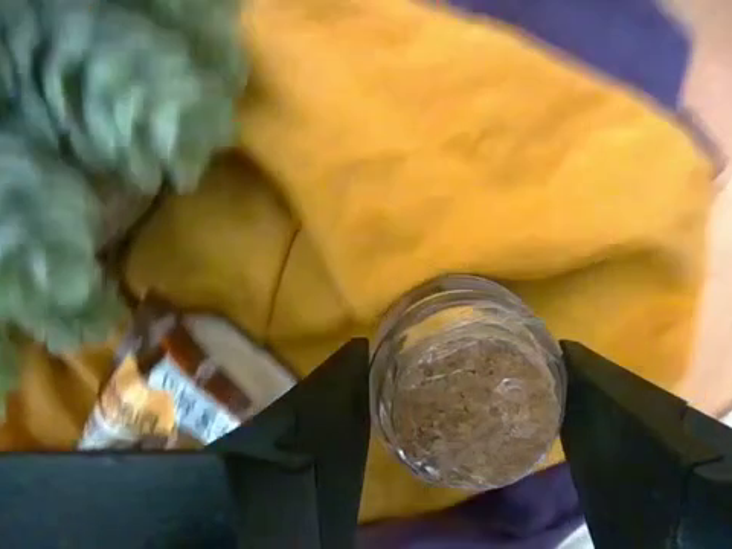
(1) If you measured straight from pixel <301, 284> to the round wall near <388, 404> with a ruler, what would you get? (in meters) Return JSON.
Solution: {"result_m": 0.058}
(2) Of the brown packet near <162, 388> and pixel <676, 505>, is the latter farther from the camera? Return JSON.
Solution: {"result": false}
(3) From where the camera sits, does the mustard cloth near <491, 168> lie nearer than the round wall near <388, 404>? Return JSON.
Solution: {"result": false}
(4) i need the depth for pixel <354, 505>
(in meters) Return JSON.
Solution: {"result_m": 0.088}
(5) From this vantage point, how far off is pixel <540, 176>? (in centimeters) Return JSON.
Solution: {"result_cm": 14.1}
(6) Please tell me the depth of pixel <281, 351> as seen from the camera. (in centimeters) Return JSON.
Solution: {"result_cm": 14.9}
